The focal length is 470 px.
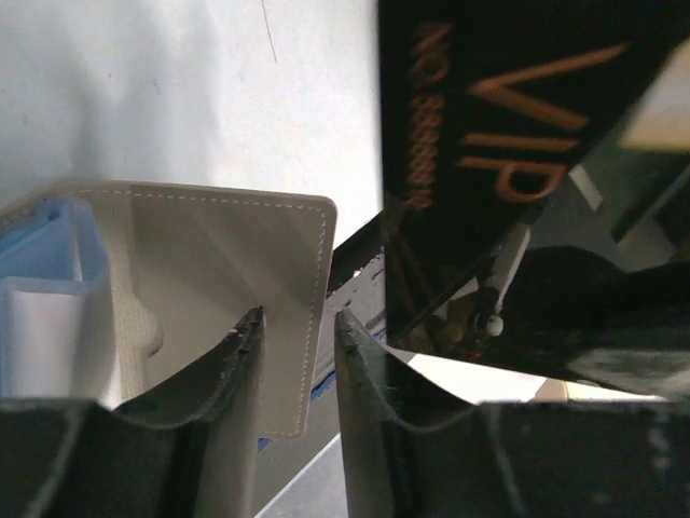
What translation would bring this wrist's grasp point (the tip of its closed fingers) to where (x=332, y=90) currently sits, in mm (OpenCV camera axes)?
(10, -82, 25)

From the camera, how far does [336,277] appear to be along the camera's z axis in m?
0.231

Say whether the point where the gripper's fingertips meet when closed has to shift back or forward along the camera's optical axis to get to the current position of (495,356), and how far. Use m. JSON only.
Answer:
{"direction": "back", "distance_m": 0.058}

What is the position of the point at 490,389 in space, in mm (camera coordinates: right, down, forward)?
(122, 110, 404)

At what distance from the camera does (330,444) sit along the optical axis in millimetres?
303

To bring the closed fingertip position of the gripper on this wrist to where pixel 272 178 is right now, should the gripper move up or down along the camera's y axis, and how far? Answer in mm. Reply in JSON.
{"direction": "up", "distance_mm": 49}

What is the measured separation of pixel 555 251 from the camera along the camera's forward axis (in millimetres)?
64

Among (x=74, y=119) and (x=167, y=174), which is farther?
(x=167, y=174)

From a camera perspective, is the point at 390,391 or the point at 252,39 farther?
the point at 252,39

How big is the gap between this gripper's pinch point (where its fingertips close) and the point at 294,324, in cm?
0.3

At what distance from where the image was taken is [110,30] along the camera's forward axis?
0.111m

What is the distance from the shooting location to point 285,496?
0.961 feet

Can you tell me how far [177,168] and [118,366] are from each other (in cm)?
7.2

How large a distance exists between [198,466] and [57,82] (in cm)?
9.9

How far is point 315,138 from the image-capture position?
0.178 metres

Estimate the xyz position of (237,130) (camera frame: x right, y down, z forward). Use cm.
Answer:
(-3.6, -4.3, 15.1)

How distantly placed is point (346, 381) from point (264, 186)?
8.4cm

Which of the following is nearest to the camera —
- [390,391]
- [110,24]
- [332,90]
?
[390,391]

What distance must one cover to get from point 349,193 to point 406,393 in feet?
0.450

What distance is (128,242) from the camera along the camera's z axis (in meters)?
0.134

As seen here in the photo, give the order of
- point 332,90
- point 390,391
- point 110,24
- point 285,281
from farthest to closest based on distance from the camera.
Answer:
point 332,90 > point 285,281 > point 110,24 > point 390,391

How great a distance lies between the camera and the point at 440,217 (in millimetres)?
63

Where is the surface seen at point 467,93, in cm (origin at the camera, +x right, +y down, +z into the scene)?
(1.2, -1.6, 4.6)

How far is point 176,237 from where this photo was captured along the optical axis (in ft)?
0.436

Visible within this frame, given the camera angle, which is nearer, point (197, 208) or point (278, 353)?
point (197, 208)

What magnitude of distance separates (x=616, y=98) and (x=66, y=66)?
117 millimetres

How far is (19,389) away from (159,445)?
6.8 centimetres
